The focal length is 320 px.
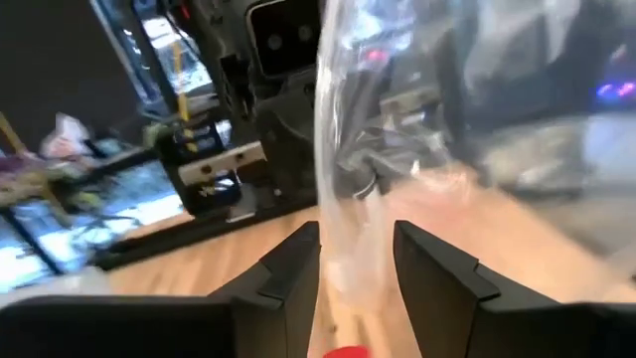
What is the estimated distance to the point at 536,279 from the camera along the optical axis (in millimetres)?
319

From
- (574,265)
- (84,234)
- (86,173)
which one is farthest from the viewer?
(84,234)

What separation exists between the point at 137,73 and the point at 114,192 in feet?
4.08

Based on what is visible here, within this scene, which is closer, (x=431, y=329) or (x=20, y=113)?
(x=431, y=329)

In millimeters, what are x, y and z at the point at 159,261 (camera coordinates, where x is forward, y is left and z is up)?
(614, 310, -151)

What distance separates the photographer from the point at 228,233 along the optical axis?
62.1cm

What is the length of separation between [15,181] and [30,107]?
1489 millimetres

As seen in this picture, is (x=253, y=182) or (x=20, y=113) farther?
(x=20, y=113)

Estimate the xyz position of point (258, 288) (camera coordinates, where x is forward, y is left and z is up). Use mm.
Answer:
(63, 12, -21)

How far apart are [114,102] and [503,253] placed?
3.49m

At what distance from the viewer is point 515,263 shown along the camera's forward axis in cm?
34.5

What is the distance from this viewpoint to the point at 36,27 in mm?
2730

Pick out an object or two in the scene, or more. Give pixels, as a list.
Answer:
- bag (350,140)
- bandage (345,350)

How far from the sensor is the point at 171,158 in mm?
188

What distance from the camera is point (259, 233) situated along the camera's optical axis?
58.2cm

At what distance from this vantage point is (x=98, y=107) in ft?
9.80

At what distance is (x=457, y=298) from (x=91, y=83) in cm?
367.8

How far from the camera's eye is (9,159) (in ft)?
6.75
